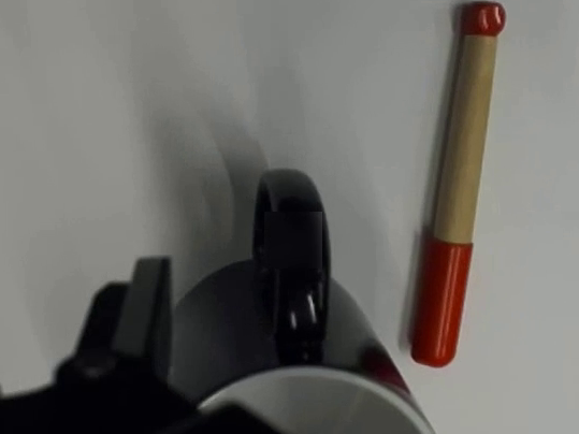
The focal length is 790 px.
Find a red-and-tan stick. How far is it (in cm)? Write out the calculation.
Position in the image: (448, 246)
Endpoints: (431, 366), (482, 2)
Span in the image = sqrt((482 - 431)**2 + (366 - 2)**2) = 368 px
True span ~ 13.9 cm
Depth = focal length * true span / span in the image = 790 * 13.9 / 368 = 29.8 cm
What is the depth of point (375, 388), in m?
0.23
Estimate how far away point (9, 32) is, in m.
0.30
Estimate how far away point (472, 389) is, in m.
0.33
